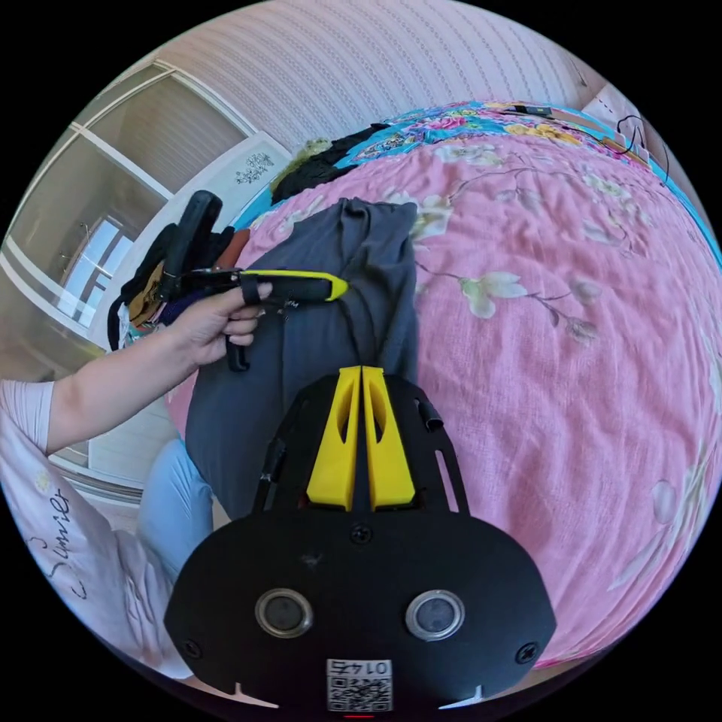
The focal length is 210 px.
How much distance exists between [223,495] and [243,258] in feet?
2.185

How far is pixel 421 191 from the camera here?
0.268 metres

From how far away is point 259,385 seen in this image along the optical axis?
0.260 metres

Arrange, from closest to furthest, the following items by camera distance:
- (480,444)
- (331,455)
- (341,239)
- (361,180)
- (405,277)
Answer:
1. (331,455)
2. (480,444)
3. (405,277)
4. (341,239)
5. (361,180)

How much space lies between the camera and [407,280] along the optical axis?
19.2 cm

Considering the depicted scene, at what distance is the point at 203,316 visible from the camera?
16.8 cm

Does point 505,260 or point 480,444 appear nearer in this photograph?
point 480,444

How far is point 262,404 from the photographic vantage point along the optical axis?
0.814 ft

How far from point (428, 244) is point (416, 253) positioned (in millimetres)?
20

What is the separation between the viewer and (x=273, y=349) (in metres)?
0.266

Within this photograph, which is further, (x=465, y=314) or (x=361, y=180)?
(x=361, y=180)

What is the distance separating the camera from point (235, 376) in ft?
0.962

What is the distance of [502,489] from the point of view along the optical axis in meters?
0.107

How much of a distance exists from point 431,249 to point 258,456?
1.047ft

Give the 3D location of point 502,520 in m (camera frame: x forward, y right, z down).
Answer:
(0.099, 0.094, 0.101)

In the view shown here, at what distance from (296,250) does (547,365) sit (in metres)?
0.421

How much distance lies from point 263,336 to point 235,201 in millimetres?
1612

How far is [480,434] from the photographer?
0.126 meters

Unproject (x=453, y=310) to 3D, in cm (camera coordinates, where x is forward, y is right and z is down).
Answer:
(16.8, 8.0, -4.9)

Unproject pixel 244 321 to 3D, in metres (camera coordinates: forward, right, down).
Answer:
(0.202, -0.123, -0.050)

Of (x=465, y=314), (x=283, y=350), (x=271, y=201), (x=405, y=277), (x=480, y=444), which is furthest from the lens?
(x=271, y=201)

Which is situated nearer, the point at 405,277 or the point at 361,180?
the point at 405,277

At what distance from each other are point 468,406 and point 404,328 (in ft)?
0.262
